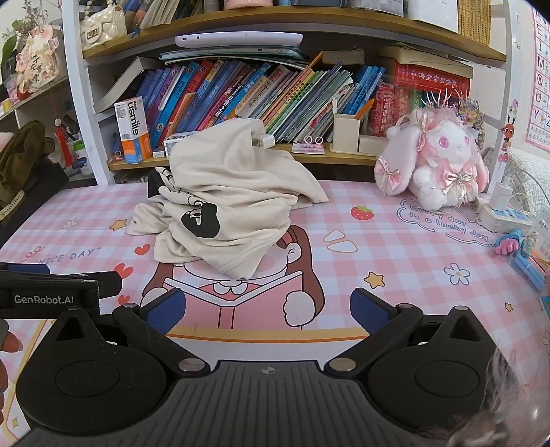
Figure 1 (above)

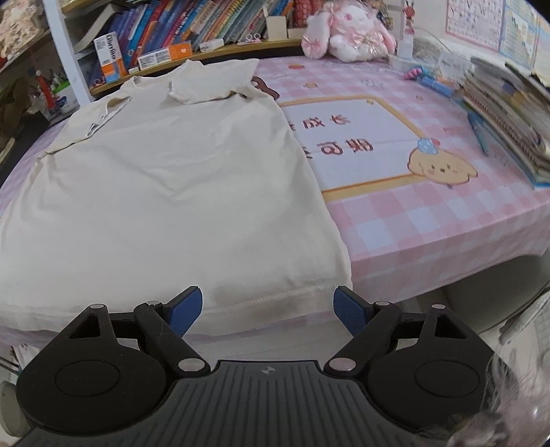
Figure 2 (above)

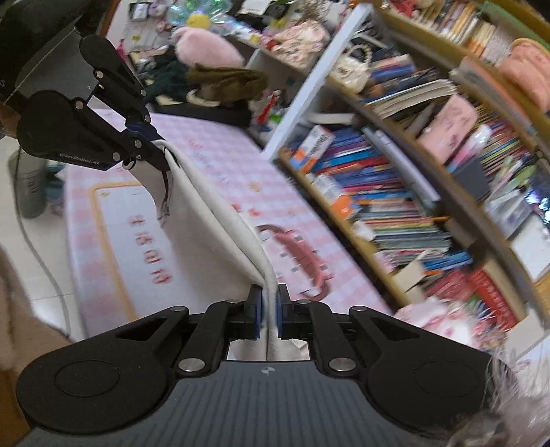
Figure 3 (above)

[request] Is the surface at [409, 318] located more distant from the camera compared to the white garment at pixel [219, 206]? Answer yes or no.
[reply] yes
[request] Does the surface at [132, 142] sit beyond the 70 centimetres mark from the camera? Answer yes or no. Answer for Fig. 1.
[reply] no
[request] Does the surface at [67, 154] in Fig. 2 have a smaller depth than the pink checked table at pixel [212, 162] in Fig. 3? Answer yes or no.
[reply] yes
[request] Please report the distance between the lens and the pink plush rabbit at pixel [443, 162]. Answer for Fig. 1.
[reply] 33 centimetres
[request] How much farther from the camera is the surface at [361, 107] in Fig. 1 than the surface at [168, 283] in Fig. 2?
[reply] 28 centimetres
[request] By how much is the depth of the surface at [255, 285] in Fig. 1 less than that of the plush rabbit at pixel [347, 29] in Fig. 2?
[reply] 15 centimetres
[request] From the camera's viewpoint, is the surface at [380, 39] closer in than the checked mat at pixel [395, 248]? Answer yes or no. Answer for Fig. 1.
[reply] no
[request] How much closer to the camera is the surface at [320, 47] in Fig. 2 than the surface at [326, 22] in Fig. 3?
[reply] 31 centimetres
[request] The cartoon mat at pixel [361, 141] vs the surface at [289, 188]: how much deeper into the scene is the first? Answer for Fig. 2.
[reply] 5 centimetres
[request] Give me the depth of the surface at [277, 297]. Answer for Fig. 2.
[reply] 16 centimetres
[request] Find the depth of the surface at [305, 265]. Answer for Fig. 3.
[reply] 51 centimetres
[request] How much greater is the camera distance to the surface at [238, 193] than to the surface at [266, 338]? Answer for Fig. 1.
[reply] 8 centimetres
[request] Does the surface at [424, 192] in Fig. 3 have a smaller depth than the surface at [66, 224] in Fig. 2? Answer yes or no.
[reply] no
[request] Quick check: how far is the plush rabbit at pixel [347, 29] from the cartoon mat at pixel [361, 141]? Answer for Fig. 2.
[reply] 40 centimetres
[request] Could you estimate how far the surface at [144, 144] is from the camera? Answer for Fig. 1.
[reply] 50 centimetres
